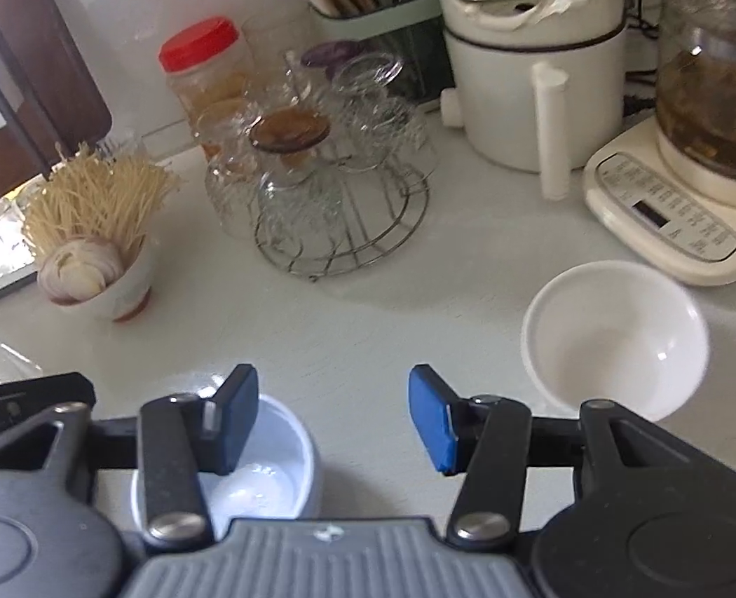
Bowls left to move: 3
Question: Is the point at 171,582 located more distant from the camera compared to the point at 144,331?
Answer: no

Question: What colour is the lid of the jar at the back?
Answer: Red

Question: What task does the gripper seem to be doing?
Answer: It seems to be handling bowls on a kitchen counter.

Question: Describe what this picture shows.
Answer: A black gripper with blue pads reaches over a pale counter holding bowls, upside-down glasses on a wire rack, a jar and kitchen appliances.

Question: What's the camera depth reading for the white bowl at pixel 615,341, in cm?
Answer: 33.5 cm

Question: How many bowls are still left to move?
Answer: 3 bowls

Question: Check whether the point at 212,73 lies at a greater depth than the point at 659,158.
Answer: yes

